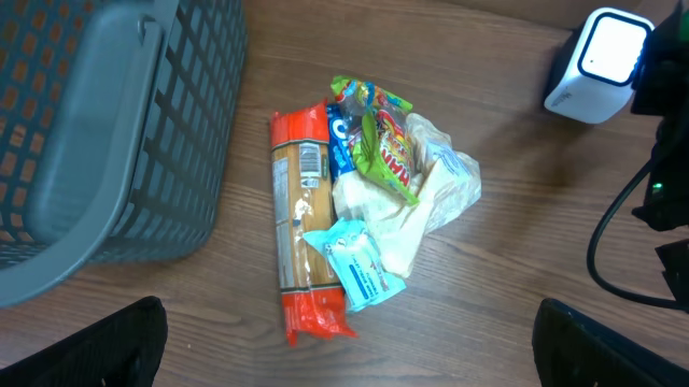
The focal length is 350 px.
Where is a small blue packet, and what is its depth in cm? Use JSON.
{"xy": [346, 243], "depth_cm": 39.2}
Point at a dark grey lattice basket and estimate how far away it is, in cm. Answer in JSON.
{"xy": [158, 48], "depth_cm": 23.4}
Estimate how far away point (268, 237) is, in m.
0.46
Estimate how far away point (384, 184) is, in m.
0.41
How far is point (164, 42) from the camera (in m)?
0.24
